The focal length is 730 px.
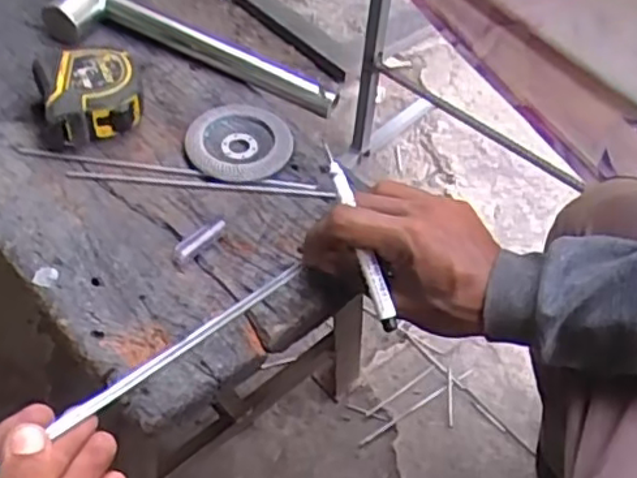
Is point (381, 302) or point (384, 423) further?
point (384, 423)

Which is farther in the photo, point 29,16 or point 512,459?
point 512,459

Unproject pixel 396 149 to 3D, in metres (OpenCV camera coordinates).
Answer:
(0.124, -0.143, 1.159)

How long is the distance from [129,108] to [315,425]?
46.9 cm

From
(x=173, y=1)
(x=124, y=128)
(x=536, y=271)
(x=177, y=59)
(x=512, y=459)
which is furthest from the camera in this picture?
(x=173, y=1)

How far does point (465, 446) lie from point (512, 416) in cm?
7.1

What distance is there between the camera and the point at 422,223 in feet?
1.466

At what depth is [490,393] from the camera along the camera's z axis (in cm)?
90.4

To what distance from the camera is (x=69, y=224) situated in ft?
1.709

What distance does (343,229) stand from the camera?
17.52 inches

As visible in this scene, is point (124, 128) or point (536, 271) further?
point (124, 128)

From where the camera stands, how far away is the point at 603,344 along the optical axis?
16.26 inches

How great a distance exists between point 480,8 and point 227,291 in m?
0.744

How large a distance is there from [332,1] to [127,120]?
857mm

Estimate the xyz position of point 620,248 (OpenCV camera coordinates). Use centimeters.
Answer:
(18.2, 0.5, 44.0)

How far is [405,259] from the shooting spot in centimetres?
44.1

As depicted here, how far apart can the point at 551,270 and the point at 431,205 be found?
0.277ft

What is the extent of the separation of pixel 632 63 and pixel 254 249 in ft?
1.975

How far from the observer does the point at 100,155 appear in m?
0.564

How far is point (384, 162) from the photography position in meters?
1.152

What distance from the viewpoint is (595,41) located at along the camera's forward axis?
0.863 metres

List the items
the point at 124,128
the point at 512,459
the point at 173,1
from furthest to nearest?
the point at 173,1
the point at 512,459
the point at 124,128

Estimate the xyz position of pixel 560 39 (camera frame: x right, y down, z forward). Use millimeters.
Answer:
(322, -265, 968)
